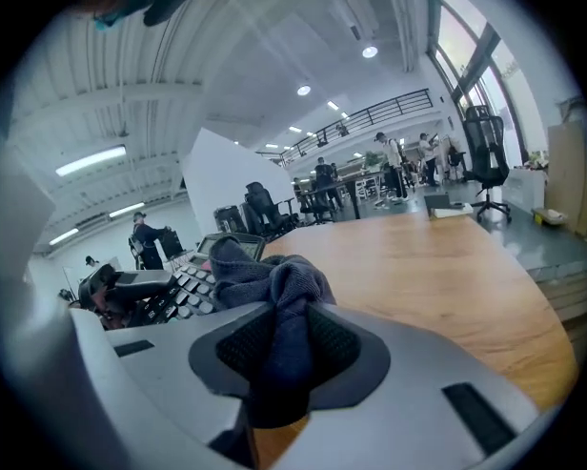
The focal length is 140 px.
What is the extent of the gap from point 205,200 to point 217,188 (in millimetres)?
477

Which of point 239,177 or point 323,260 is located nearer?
point 323,260

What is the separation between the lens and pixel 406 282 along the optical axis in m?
0.239

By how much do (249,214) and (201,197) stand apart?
49.09 inches

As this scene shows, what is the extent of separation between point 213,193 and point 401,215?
3.622m

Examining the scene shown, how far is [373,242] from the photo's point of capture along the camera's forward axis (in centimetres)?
46.8

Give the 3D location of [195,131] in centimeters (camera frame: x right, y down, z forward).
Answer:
(-165.1, -174.8, 181.8)

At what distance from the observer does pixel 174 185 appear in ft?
11.830

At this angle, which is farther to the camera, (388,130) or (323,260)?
(388,130)

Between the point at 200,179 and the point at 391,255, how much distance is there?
3728 mm

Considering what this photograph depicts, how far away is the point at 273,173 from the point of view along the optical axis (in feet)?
16.359

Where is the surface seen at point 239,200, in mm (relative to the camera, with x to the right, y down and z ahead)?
(-1454, -925, 3683)

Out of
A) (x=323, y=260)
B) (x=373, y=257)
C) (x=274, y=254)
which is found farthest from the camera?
(x=274, y=254)

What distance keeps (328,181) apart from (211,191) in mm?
2667

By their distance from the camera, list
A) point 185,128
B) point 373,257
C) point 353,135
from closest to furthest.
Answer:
point 373,257 → point 185,128 → point 353,135

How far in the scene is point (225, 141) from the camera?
3503mm

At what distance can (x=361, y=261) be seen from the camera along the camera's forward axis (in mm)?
379

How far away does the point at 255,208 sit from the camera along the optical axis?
2.225 m

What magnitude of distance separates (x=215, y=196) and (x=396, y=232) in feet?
11.896

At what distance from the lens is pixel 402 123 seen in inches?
145.47

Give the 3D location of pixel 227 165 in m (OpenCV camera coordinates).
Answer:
(-1.806, -1.893, 3.479)

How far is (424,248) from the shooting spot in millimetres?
313

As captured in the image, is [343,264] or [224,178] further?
[224,178]
